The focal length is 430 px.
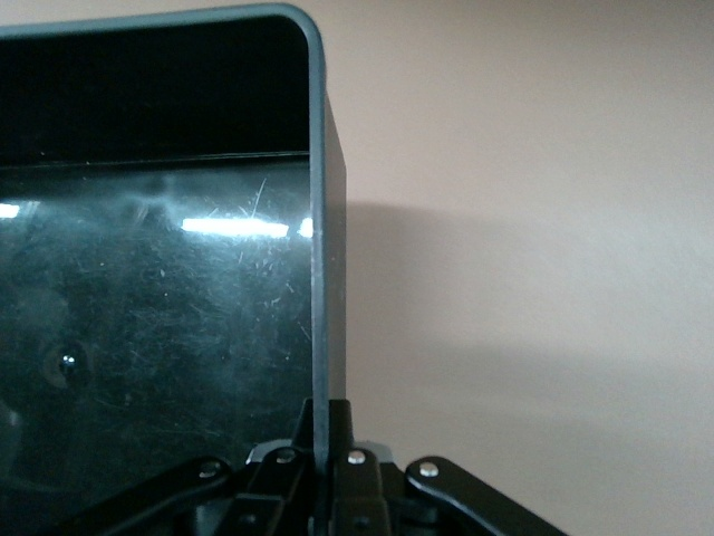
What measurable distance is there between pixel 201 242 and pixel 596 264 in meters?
0.259

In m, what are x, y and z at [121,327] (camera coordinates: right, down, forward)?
(-0.127, 0.031, 0.229)

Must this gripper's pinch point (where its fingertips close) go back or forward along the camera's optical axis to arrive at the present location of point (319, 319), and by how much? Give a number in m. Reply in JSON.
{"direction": "back", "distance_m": 0.040}

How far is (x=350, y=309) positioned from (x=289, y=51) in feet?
0.631

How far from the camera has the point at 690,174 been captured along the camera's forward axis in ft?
0.982

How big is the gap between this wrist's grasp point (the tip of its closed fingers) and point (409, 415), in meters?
0.149

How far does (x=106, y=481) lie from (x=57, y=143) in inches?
6.89

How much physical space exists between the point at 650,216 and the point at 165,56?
31.3cm

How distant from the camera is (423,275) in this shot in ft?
0.986

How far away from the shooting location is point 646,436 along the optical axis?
0.298 meters

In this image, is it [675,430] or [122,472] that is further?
[675,430]

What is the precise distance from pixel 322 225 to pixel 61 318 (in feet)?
0.627

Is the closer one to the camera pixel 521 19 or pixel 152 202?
pixel 152 202

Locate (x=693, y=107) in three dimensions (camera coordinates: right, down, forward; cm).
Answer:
(23.4, -11.3, 30.0)

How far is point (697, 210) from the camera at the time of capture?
0.981 ft

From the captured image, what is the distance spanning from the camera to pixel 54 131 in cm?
19.2

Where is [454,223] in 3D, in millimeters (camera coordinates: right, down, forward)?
(66, -32, 301)

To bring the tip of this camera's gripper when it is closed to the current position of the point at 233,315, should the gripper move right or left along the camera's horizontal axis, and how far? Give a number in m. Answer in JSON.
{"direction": "left", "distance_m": 0.055}

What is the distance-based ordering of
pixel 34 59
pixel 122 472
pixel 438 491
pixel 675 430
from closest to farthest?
pixel 438 491, pixel 34 59, pixel 122 472, pixel 675 430

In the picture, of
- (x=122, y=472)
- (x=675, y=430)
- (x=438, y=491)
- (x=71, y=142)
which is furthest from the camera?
(x=675, y=430)

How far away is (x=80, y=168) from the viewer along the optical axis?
0.232 meters

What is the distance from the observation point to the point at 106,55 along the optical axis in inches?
5.35

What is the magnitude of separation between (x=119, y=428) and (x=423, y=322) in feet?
0.631

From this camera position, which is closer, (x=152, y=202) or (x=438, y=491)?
(x=438, y=491)

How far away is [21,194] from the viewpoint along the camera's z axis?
0.233 meters

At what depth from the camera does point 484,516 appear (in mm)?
94

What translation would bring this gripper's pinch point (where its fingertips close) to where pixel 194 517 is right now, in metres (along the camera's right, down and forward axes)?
(-0.029, 0.000, -0.061)
